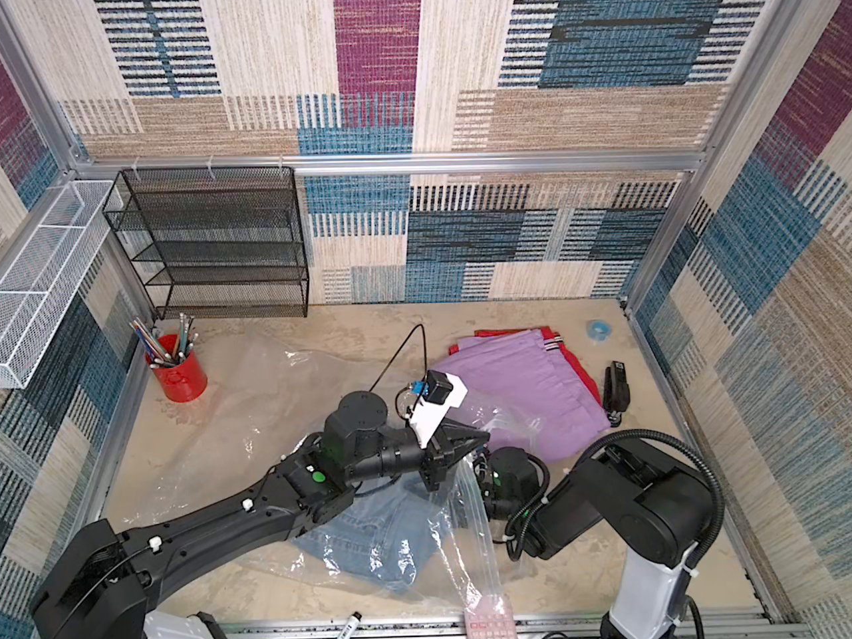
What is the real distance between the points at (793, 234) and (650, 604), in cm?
61.6
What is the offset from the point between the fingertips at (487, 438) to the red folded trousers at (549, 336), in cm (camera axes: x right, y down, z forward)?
23.6, -15.4, 43.4
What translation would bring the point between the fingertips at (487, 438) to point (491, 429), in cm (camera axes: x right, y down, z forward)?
0.4, -1.3, -0.1
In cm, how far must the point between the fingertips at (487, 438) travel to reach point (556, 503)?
12.2
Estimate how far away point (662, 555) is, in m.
0.498
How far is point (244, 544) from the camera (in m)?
0.505
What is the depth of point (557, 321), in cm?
121.3
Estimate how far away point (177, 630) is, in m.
0.568
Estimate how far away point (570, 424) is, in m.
0.937
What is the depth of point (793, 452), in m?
0.797
